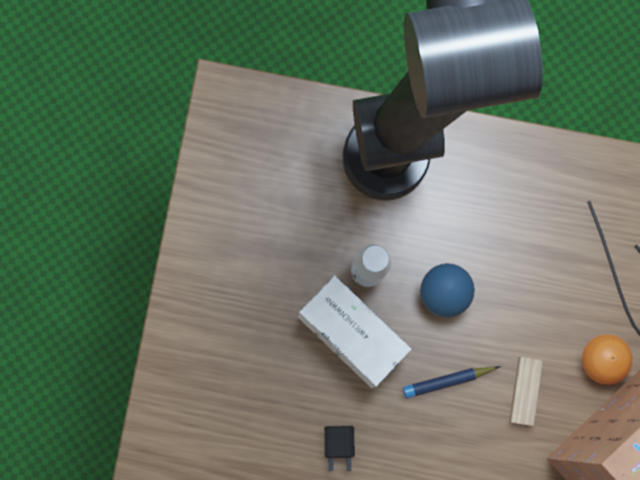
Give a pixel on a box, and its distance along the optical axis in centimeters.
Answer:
(353, 332), 172.5 centimeters

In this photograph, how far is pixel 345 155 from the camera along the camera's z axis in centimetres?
179.9

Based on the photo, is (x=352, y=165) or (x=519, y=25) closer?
(x=519, y=25)

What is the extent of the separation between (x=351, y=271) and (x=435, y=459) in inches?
9.98

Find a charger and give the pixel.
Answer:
(339, 445)

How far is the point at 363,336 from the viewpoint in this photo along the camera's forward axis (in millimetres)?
1724

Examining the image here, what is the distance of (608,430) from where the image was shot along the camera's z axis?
162.5cm

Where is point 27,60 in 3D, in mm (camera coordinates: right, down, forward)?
(-521, -320, 2591)

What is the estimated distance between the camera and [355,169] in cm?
179.5

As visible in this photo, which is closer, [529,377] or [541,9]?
[529,377]

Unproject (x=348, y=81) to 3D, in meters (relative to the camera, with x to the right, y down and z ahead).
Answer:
(0.051, -0.284, 2.607)

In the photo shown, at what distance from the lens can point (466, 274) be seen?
176.6 centimetres

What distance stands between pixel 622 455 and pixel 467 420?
0.33m

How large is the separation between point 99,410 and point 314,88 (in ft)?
2.99

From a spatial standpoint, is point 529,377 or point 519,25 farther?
point 529,377

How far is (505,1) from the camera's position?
1105mm

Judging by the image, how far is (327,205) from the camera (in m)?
1.82

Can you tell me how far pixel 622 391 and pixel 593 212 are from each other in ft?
0.75

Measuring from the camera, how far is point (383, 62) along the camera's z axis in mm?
2614
